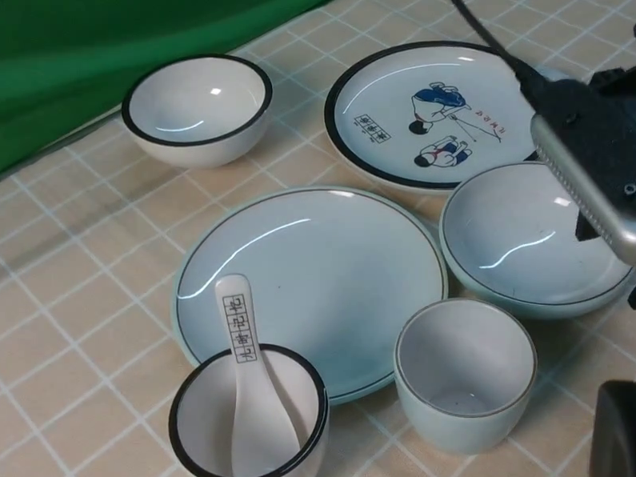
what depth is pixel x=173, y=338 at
48.3 centimetres.
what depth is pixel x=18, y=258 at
54.4 centimetres.
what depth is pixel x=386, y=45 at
68.9 centimetres.
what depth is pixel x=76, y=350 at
48.5 centimetres.
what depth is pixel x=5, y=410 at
45.9 centimetres.
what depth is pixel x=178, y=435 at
35.0 centimetres.
